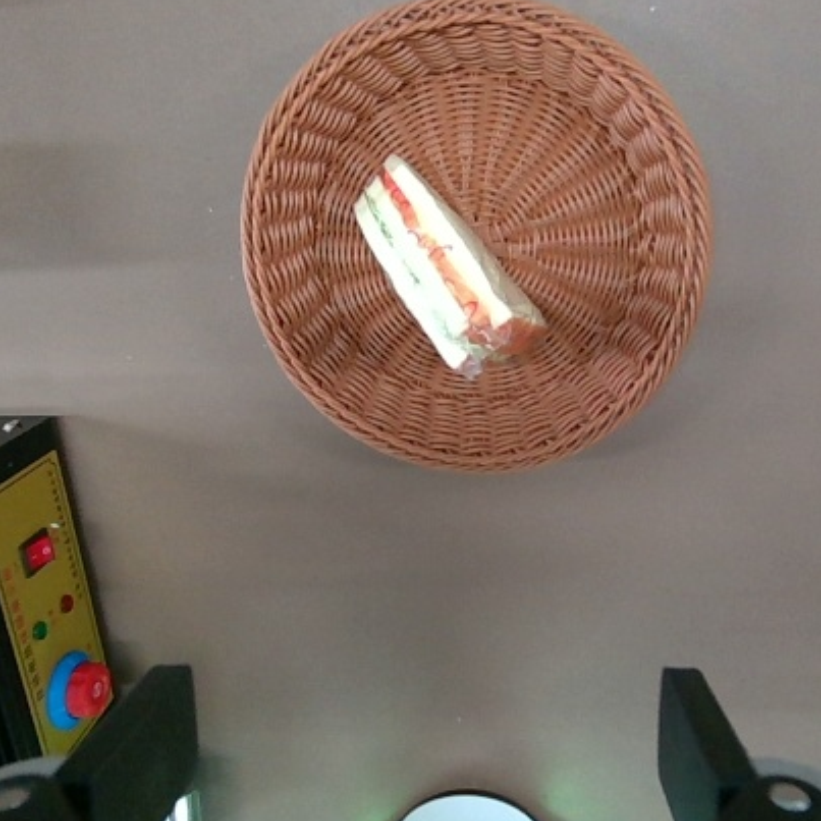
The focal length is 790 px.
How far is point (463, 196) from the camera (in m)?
0.516
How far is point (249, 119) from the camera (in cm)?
52.3
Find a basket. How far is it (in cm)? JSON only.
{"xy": [314, 314], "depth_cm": 53.9}
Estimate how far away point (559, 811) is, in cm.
71.2
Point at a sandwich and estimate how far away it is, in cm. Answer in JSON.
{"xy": [441, 267], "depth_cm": 45.1}
